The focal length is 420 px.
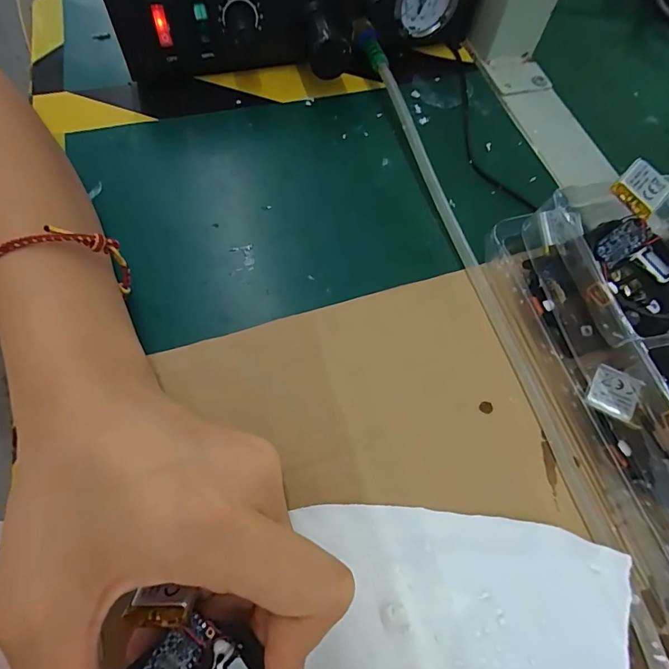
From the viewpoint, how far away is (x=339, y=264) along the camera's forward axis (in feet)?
0.745

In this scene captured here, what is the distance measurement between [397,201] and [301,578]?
20.4 cm

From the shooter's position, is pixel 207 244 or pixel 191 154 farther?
pixel 191 154

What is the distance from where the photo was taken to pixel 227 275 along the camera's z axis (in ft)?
0.716

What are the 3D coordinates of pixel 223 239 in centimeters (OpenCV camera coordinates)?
(-6.1, -5.3, 23.1)

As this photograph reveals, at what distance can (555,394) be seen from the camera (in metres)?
0.196

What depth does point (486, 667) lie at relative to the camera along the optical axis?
0.149 meters

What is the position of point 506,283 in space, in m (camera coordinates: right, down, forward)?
(0.088, -0.026, 0.218)

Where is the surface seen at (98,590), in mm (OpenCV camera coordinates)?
(-64, 69, 111)

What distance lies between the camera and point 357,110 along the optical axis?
0.283 m

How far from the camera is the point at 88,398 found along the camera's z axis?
13.8 centimetres

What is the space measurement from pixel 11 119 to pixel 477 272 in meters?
0.245

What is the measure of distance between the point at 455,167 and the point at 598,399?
0.522 ft

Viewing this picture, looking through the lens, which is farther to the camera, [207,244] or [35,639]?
[207,244]

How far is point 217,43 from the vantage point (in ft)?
0.866

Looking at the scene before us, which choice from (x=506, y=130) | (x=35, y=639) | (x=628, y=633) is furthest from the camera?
(x=506, y=130)

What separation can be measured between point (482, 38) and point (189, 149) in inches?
8.77

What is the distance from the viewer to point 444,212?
0.772 ft

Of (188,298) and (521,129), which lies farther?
(521,129)

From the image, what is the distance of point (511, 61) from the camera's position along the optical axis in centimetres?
30.7

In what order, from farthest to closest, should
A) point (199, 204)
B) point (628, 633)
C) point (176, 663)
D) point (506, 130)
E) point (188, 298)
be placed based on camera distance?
point (506, 130), point (199, 204), point (188, 298), point (628, 633), point (176, 663)

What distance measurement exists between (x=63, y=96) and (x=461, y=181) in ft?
0.854

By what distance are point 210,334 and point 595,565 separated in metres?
0.187
